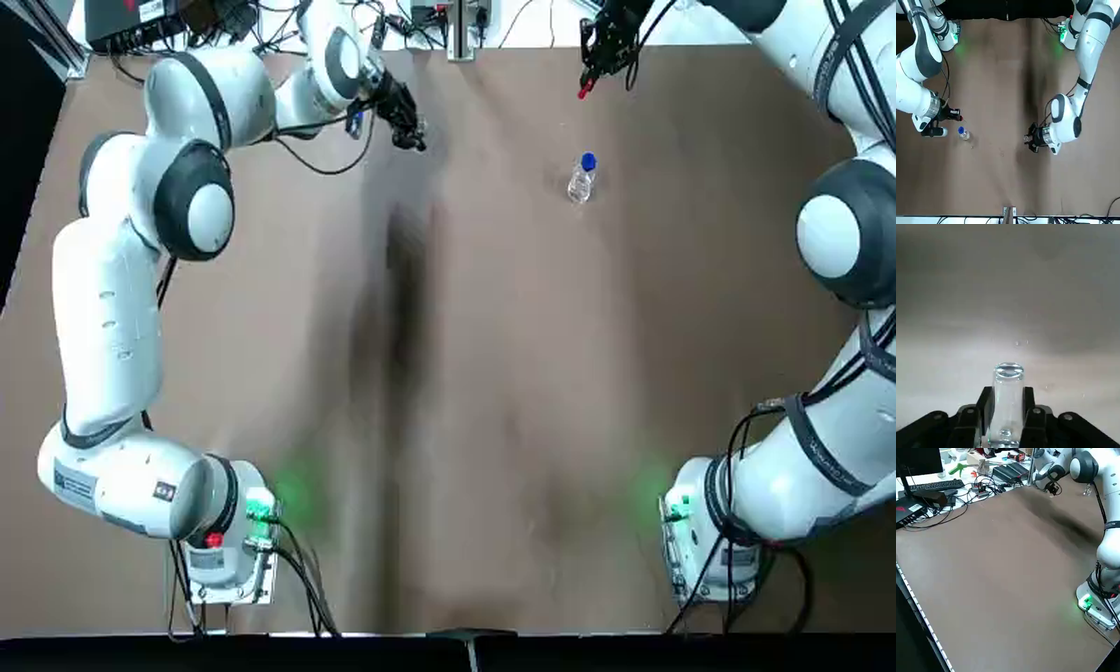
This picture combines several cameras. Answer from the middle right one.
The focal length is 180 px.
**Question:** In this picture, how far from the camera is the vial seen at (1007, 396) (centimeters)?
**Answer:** about 14.3 cm

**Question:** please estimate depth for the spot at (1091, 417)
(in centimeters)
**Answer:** about 39.6 cm

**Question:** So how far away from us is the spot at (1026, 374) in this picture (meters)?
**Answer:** about 0.310 m

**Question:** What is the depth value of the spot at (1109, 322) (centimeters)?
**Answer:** about 22.0 cm

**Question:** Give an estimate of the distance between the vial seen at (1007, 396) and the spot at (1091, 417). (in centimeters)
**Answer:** about 34.7 cm

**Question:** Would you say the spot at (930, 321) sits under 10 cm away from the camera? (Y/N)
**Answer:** N

